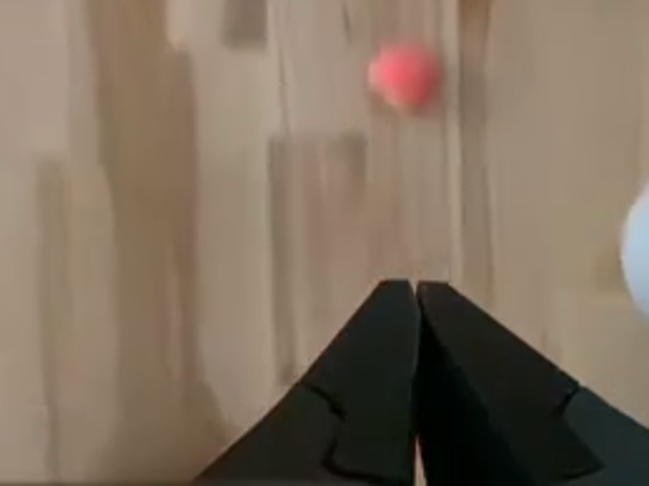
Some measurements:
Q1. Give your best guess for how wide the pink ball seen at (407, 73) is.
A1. About 0.030 meters

